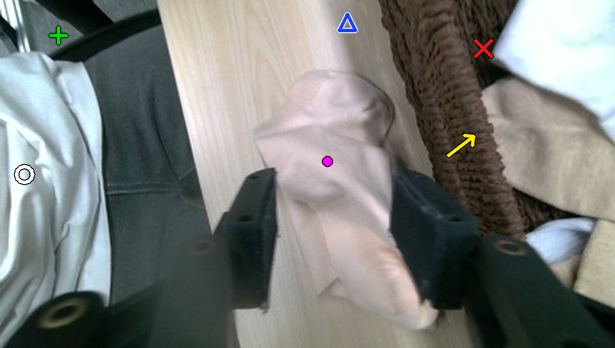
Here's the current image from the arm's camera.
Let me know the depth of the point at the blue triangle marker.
221 mm.
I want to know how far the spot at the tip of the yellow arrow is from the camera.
100 mm.
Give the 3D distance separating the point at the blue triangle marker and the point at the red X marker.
91 mm.
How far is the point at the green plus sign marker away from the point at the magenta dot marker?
1371 mm.
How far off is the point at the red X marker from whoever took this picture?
198 mm.
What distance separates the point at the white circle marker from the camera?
255 mm.
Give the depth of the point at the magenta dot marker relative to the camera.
179 mm.
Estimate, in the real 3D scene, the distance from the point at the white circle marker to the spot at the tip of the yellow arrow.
323 mm.
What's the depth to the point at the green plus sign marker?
1106 mm.
